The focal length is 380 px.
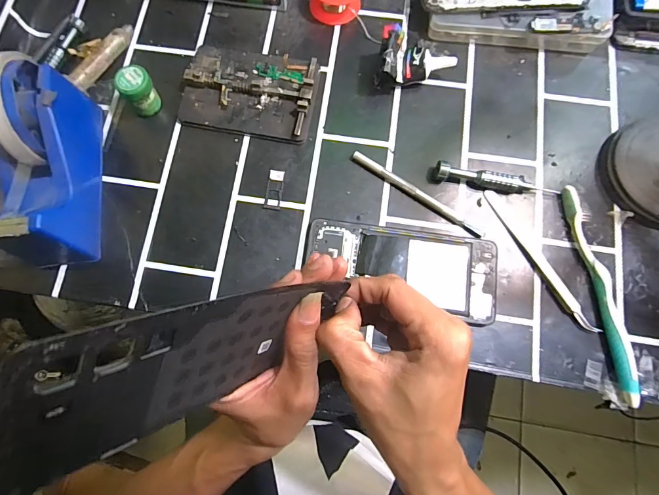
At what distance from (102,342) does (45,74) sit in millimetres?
287

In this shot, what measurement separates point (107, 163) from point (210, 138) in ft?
0.334

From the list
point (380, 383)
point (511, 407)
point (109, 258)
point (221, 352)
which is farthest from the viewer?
point (511, 407)

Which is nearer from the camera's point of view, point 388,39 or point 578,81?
point 388,39

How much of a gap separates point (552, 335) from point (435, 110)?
233mm

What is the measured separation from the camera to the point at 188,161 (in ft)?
1.181

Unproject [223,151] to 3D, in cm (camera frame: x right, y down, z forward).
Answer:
(-10.4, -9.3, 36.2)

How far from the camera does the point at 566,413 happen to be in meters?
1.091

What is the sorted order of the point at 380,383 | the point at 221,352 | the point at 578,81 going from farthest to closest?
the point at 578,81
the point at 380,383
the point at 221,352

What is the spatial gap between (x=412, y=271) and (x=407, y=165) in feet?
0.341

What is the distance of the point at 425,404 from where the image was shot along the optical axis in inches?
7.72

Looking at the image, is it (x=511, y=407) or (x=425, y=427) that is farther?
(x=511, y=407)

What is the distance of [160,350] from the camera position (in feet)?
0.473

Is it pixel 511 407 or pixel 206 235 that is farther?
pixel 511 407

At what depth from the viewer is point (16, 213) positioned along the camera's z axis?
0.276 metres

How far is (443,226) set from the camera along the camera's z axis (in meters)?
0.358

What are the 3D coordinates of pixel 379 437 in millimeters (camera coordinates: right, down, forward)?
(26, 101, 205)

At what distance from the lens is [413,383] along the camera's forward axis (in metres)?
0.197

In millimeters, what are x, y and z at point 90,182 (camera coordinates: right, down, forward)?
(-219, -59, 330)

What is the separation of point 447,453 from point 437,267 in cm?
16.3

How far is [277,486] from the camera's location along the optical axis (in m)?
0.310

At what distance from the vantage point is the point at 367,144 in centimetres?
37.4

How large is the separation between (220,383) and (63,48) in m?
0.391
